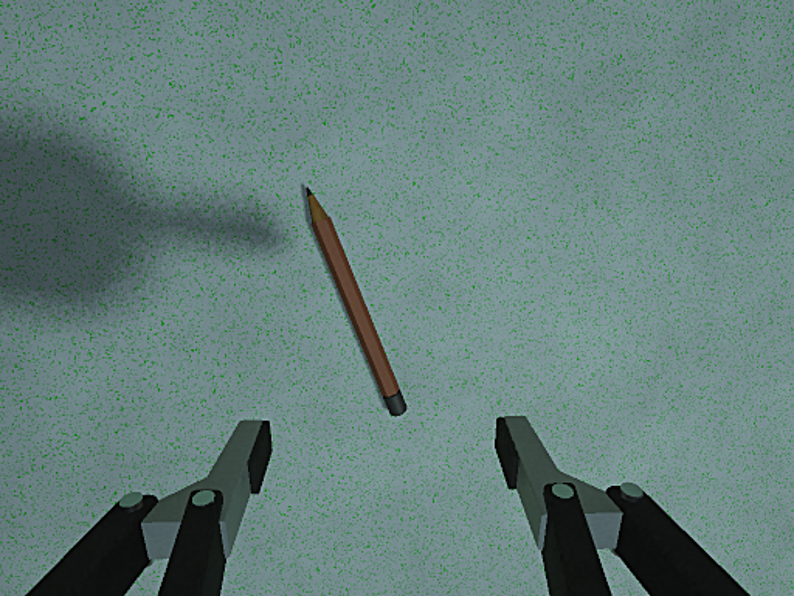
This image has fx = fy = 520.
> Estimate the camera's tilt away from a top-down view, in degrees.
16
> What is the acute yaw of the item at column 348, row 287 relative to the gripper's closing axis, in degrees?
69
